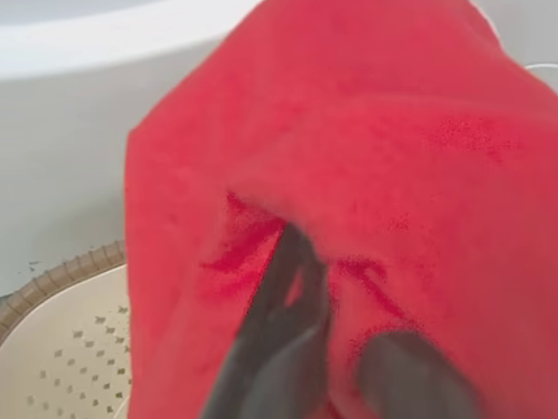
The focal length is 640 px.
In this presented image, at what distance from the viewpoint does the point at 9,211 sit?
361mm

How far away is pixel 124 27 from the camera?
280 millimetres

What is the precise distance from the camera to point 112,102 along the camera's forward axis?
0.30 m

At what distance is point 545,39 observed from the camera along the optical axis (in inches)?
13.25

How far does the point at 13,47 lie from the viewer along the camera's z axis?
274mm

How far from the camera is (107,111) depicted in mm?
305

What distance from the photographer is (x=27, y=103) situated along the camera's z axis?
28.9 centimetres
